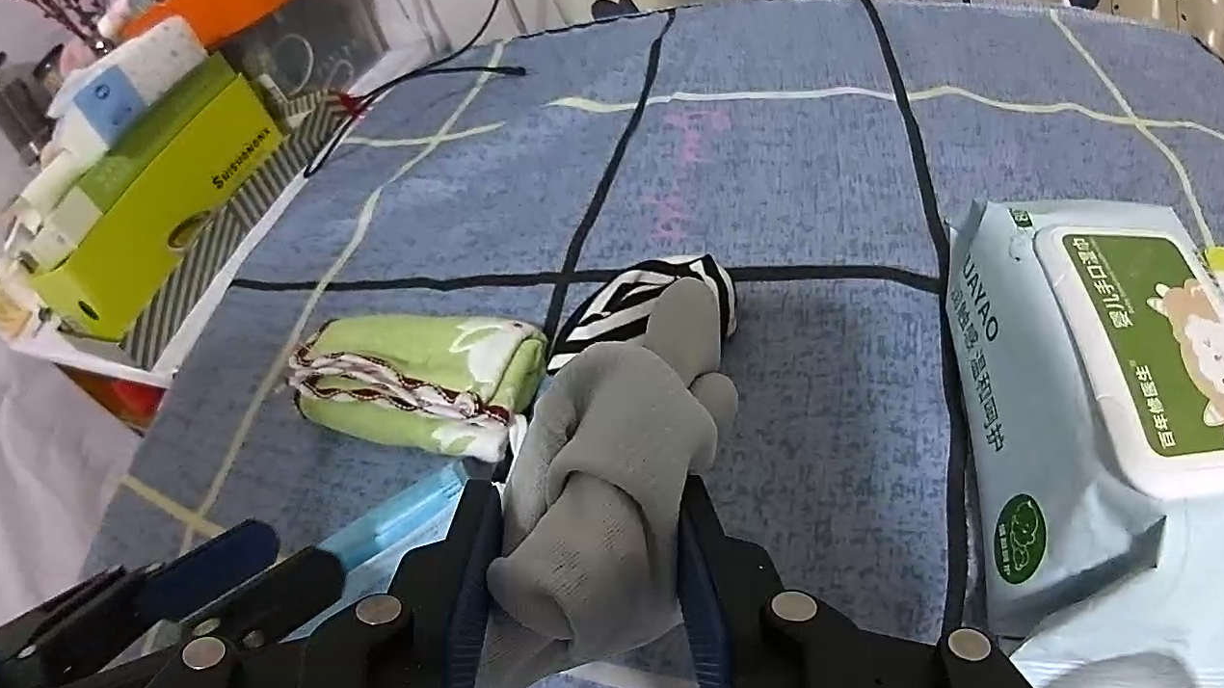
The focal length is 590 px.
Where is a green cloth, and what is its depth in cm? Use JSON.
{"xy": [438, 384], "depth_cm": 21.4}
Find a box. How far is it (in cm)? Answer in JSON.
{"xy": [181, 163], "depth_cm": 43.4}
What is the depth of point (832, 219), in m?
0.244
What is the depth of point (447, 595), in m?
0.084
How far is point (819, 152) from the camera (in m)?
0.275
